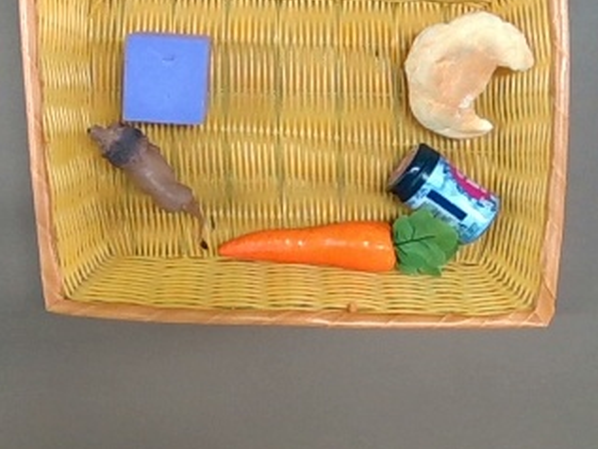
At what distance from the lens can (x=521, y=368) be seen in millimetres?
631

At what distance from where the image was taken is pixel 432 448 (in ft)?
2.106

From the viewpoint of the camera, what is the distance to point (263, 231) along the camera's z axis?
0.600 meters

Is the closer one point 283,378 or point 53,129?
point 53,129

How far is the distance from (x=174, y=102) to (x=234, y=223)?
0.395ft

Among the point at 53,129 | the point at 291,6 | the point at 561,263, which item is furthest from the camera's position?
the point at 561,263

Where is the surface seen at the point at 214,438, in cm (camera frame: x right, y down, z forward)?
(-7.5, 18.6, 63.8)

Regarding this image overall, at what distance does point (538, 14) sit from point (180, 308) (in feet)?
1.131

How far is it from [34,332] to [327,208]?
0.894 feet

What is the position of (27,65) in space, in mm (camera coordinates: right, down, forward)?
(-195, -115, 514)

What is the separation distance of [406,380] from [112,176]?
301 millimetres

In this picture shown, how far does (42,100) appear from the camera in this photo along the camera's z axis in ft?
1.721

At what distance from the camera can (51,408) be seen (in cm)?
63.2

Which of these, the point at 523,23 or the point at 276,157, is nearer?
the point at 523,23

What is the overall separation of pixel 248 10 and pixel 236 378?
0.307 meters

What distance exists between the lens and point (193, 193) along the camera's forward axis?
0.599 meters

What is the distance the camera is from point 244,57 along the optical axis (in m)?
0.579

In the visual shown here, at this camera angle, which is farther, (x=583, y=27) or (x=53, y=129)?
(x=583, y=27)

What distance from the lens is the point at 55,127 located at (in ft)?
1.772

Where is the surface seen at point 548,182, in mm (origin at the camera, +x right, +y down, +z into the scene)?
(185, -32, 551)

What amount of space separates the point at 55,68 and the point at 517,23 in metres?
0.349

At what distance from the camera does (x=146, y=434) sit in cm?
63.7

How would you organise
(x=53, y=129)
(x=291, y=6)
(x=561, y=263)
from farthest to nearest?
(x=561, y=263) > (x=291, y=6) > (x=53, y=129)
